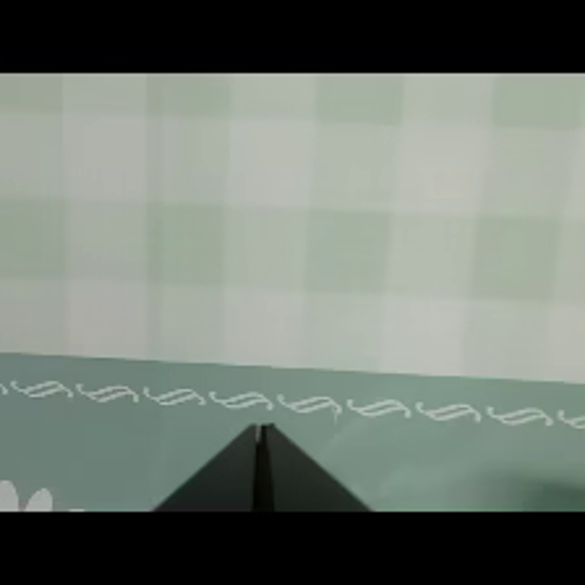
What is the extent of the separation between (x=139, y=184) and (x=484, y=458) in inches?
9.23

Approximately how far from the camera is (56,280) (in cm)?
31.8

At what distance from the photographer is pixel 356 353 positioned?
31.9 cm

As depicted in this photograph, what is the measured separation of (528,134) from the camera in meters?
0.289

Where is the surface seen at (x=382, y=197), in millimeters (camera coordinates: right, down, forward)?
(65, -64, 300)

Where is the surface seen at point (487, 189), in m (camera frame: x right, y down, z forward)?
(0.115, -0.067, 0.296)

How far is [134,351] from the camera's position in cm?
32.5

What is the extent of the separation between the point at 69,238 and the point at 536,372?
0.836 feet

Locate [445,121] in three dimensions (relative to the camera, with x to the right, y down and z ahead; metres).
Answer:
(0.092, -0.098, 0.290)

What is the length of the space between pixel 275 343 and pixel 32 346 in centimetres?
13.2

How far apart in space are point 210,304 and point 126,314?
4.5 centimetres

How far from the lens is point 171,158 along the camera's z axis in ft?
0.989

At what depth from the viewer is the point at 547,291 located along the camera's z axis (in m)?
0.305

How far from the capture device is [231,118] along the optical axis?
29.5 cm

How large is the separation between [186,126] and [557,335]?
216 millimetres

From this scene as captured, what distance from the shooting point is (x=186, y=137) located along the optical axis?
0.299m

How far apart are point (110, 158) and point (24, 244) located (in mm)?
65

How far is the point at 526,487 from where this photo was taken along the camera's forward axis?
32.8cm
